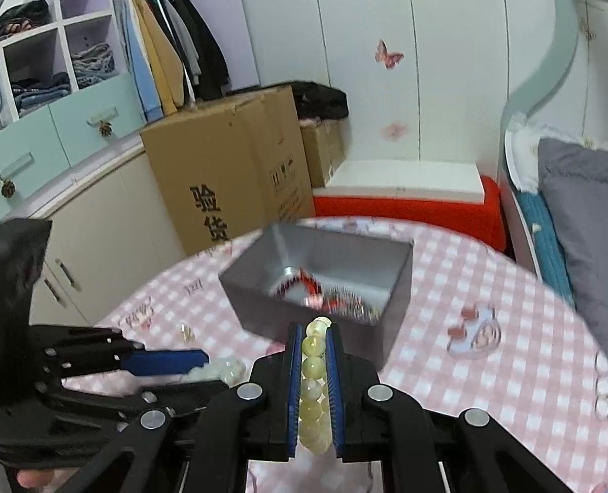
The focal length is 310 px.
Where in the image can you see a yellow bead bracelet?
[315, 385]

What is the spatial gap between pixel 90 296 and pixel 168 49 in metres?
0.939

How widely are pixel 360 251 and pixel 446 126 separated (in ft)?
3.916

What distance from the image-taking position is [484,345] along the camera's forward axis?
0.225m

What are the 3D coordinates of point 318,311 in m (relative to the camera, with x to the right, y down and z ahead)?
(0.010, 0.044, 0.211)

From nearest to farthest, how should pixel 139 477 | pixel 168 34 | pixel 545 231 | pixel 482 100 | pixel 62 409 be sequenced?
pixel 139 477
pixel 62 409
pixel 545 231
pixel 168 34
pixel 482 100

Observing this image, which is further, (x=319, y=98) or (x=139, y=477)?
(x=319, y=98)

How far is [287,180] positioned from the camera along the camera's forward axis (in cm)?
99.3

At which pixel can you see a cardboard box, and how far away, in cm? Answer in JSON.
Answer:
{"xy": [236, 167], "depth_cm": 85.6}

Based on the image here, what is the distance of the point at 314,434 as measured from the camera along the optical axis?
11.1 cm

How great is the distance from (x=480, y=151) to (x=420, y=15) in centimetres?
64.8

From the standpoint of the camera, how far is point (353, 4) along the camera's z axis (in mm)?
1008

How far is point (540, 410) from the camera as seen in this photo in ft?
0.529

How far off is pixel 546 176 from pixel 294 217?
895 millimetres

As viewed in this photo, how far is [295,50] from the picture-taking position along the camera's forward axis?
122.1cm

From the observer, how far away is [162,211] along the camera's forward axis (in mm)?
1088

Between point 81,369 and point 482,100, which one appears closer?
point 81,369

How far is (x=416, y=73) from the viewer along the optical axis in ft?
3.627

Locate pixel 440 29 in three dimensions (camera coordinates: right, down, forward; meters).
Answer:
(0.537, -0.873, 0.945)
